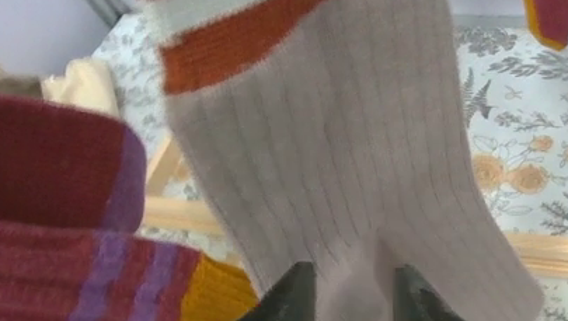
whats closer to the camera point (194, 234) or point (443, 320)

point (443, 320)

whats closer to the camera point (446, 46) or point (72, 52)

point (446, 46)

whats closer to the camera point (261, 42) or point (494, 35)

point (261, 42)

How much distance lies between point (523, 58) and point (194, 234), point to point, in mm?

366

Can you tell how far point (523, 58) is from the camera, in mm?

574

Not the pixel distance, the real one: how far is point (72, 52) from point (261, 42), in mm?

874

